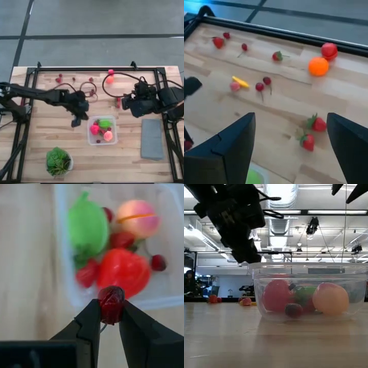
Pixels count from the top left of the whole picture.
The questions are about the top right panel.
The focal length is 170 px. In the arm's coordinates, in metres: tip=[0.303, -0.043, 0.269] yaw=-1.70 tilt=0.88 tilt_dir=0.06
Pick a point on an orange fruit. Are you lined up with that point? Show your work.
Orange fruit: at (318, 66)
Going straight down, the gripper lands at: (315, 162)
Offset right in the picture ≈ 0.032 m
Offset up in the picture ≈ 0.223 m
Picture right, in the arm's axes = (cos(yaw), sin(yaw)) = (cos(-1.70), sin(-1.70)) = (-0.129, -0.992)
Picture up, in the arm's axes = (-sin(yaw), cos(yaw)) = (0.992, -0.129)
Move = offset right × picture right + offset up × picture up = 0.032 × (-0.129, -0.992) + 0.223 × (0.992, -0.129) = (0.217, -0.061) m
Target = tip + move = (0.303, -0.043) + (0.217, -0.061) = (0.520, -0.104) m
Length of the move = √(0.217² + (-0.061)²) = 0.225 m
Lined up (within 0.02 m)? 0.225 ≥ 0.02, so no
